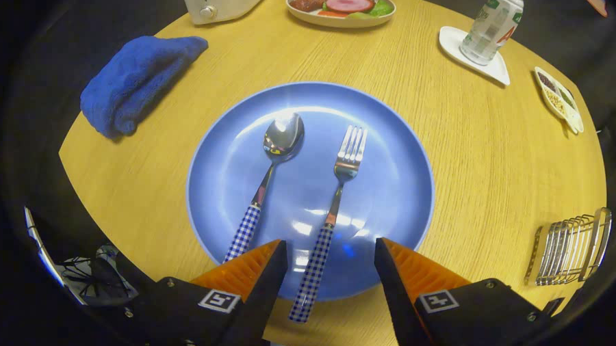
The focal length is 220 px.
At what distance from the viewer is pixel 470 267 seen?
15.6 centimetres

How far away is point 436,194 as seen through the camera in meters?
0.187

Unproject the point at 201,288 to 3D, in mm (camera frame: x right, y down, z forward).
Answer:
(-49, 60, 80)

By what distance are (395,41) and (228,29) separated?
11.78 inches

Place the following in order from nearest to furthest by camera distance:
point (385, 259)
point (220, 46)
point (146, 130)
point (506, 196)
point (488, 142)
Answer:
1. point (385, 259)
2. point (506, 196)
3. point (488, 142)
4. point (146, 130)
5. point (220, 46)

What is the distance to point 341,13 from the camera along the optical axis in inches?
11.30

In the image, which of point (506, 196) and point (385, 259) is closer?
point (385, 259)

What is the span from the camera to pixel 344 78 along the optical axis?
9.72 inches

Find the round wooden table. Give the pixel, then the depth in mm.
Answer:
(482, 139), 203 mm

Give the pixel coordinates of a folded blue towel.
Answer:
(133, 81)

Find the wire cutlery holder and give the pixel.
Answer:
(571, 247)

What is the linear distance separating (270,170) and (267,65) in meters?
0.177

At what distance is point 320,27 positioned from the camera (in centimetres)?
29.9

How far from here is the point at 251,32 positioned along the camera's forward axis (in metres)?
0.302

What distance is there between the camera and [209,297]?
74 mm

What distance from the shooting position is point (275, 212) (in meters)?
0.183

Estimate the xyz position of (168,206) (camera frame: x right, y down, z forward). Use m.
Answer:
(-0.146, 0.043, 0.199)

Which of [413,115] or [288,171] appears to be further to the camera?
[413,115]

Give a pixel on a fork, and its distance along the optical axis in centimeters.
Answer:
[335, 201], 18.1 centimeters

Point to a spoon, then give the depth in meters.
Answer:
(268, 177), 0.189 meters

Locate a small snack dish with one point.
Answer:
(558, 98)

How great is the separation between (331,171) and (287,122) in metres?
0.064

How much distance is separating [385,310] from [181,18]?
2.517 feet
